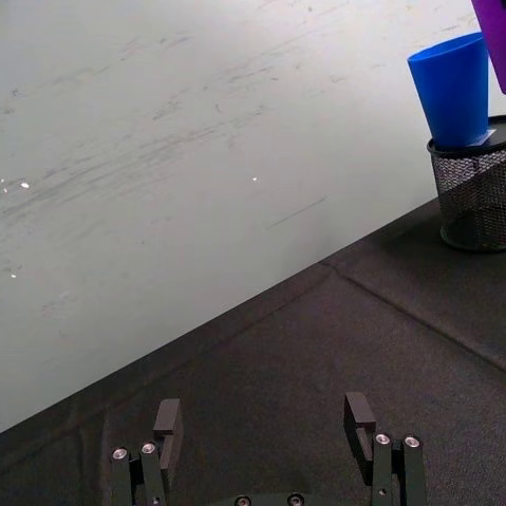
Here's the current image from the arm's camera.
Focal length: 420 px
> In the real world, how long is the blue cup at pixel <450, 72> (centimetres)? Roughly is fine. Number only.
10
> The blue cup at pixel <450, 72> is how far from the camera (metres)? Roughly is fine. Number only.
0.33
